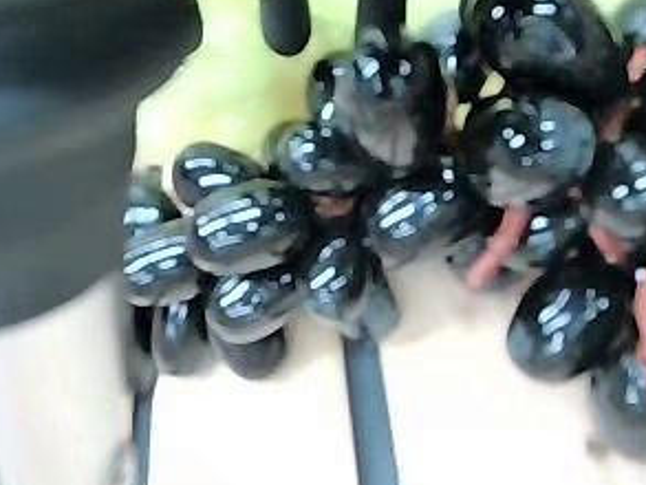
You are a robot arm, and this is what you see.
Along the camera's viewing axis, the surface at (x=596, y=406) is 5.8 in out.
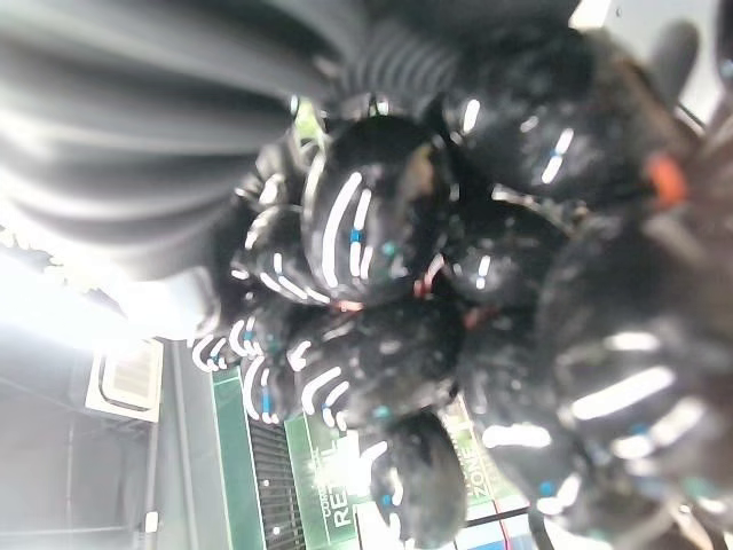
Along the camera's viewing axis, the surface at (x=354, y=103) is 2.4 in out.
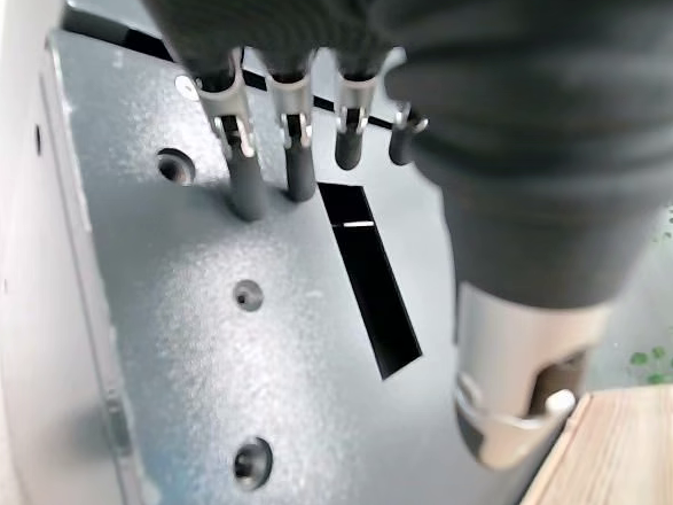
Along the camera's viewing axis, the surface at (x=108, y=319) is 4.0 in out.
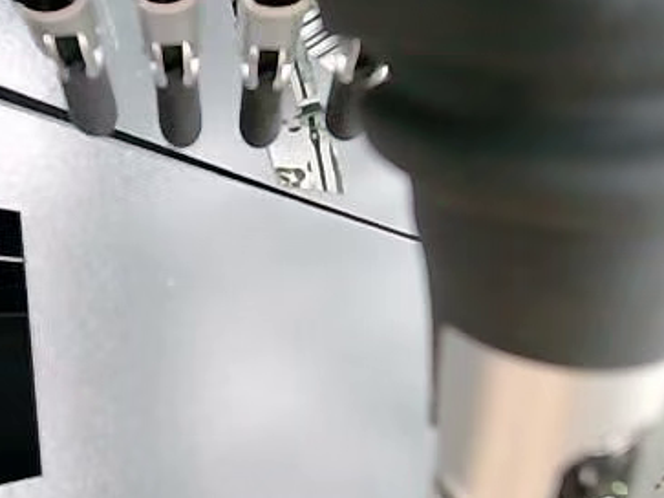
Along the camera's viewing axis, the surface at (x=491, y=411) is 2.6 in out.
